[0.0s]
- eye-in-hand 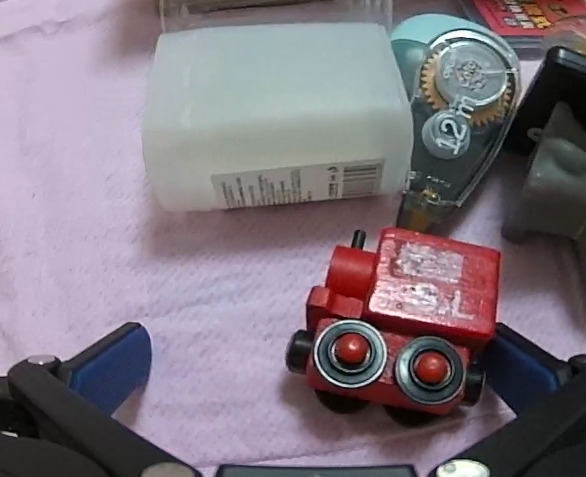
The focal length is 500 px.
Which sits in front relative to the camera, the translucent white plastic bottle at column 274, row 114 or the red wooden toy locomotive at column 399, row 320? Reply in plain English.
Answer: The red wooden toy locomotive is the nearer one.
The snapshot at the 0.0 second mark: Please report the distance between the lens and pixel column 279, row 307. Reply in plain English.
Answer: 15.7 cm from the camera.
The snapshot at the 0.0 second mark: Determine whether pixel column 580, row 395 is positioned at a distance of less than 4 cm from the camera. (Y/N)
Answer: N
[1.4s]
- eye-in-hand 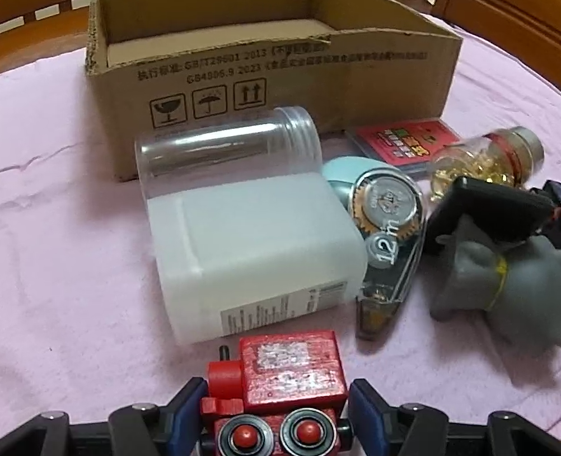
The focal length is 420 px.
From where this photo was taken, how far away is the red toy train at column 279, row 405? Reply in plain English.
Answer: It's about 12.2 cm away.
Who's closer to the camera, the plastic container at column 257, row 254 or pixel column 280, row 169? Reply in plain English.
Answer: The plastic container at column 257, row 254.
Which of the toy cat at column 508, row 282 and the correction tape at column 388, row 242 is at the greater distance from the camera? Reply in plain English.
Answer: It would be the correction tape.
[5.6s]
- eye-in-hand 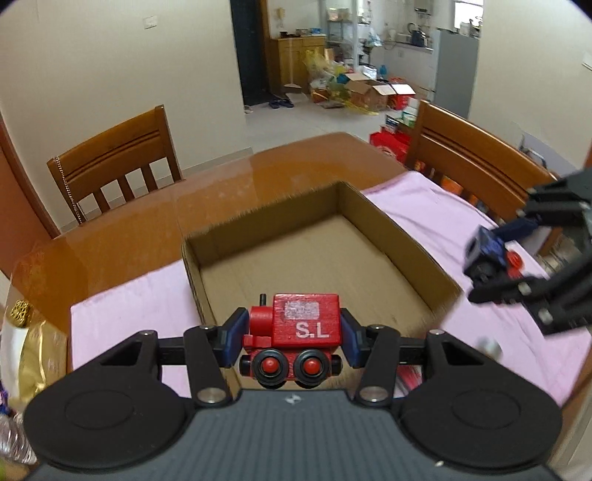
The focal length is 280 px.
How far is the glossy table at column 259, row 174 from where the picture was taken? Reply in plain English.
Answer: Approximately 56.2 cm.
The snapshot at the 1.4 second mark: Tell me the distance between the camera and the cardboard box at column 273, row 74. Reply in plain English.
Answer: Maybe 23.2 cm.
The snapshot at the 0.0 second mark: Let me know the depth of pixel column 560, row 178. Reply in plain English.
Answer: Close to 13.1 cm.
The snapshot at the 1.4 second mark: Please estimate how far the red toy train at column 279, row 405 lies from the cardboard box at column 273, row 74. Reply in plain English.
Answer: They're about 18.2 cm apart.
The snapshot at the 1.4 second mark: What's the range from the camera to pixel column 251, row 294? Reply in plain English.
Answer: Approximately 15.5 cm.
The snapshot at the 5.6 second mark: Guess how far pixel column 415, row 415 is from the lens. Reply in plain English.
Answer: About 4.9 cm from the camera.
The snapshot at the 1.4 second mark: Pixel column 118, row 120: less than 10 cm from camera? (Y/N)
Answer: N
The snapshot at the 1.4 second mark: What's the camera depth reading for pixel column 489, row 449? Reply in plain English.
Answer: Pixel column 489, row 449 sits about 7.6 cm away.
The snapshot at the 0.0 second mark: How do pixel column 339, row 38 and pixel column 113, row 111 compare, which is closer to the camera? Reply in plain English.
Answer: Pixel column 339, row 38 is the nearer one.
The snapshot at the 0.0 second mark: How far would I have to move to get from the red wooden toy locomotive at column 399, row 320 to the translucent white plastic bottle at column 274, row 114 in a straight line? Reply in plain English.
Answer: ~7.0 cm
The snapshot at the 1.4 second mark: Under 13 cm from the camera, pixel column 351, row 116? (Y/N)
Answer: N
